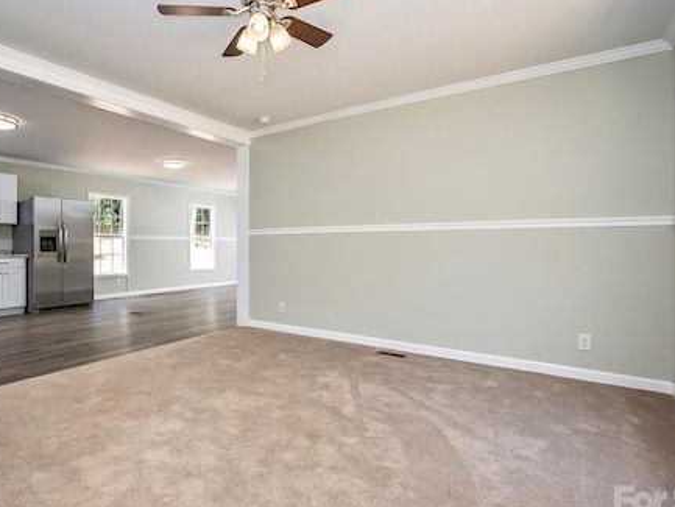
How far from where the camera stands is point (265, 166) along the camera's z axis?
16.1 feet

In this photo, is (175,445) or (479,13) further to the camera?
(479,13)

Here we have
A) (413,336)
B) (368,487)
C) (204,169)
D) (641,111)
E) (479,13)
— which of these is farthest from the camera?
(204,169)

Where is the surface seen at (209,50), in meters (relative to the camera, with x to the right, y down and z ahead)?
(-0.95, -1.49, 2.77)

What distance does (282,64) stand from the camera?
3.09 m

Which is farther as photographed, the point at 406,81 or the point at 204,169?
the point at 204,169

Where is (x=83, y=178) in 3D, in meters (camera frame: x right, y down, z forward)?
(-4.85, -1.43, 6.86)

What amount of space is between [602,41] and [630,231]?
1.37 metres

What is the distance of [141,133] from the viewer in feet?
15.7

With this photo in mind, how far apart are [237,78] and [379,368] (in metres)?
2.74

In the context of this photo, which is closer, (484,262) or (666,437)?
(666,437)

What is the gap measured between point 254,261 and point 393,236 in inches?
72.8

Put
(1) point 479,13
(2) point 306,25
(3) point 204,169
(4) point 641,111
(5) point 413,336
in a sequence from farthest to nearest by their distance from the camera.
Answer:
(3) point 204,169 → (5) point 413,336 → (4) point 641,111 → (1) point 479,13 → (2) point 306,25

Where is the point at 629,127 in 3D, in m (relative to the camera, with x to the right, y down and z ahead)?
(2.08, -0.93, 3.27)

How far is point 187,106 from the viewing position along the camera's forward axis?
3912 mm

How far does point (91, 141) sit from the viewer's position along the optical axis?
16.4 ft

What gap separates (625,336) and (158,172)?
7270 mm

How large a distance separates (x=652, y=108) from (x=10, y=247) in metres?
8.29

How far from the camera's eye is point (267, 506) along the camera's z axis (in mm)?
1577

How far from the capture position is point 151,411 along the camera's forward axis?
2343 millimetres

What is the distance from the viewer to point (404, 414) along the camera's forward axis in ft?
8.32

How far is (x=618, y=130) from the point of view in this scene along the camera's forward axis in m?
3.30

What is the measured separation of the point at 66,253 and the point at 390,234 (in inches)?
215
